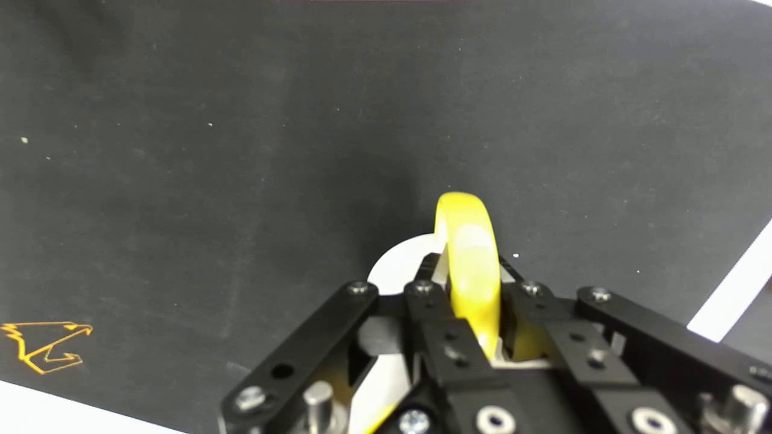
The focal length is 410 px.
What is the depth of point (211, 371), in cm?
28.5
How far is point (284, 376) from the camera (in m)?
0.092
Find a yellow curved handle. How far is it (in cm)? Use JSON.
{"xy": [462, 222], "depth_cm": 14.9}
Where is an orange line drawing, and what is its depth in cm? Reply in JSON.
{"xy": [70, 360], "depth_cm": 28.9}
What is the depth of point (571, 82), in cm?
19.7
